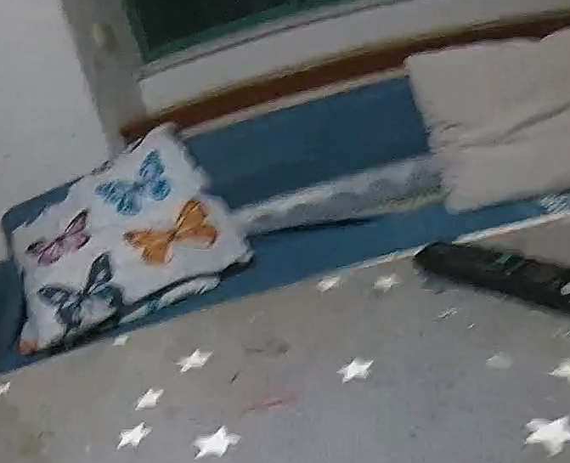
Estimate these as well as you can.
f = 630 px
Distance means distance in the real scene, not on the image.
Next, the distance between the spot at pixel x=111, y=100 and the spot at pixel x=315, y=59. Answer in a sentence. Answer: It comes to 81 cm.
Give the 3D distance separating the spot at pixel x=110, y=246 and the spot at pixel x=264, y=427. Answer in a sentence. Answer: I get 141 cm.
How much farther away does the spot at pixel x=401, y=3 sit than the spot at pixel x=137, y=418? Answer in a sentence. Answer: The spot at pixel x=401, y=3 is farther by 199 cm.
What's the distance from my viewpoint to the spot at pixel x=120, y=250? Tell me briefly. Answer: Roughly 168 cm.
